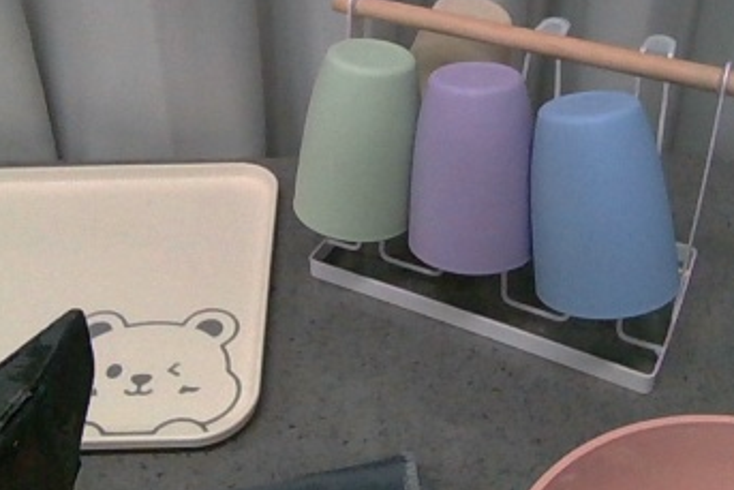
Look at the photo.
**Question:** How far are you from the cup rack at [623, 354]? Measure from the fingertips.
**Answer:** Around 43.7 centimetres.

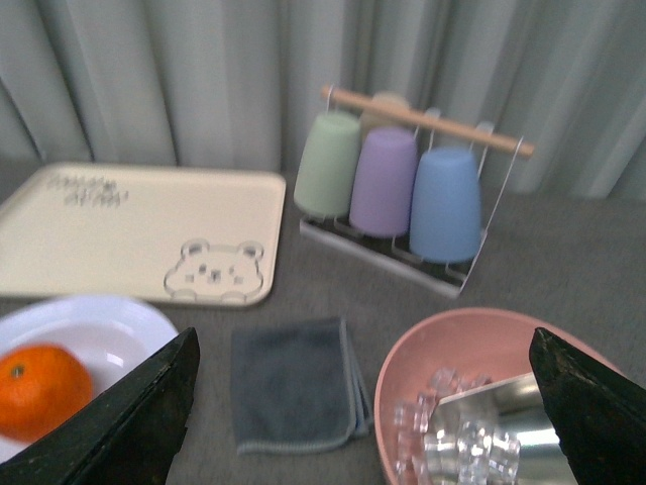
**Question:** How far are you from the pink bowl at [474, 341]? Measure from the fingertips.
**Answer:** Around 28.3 centimetres.

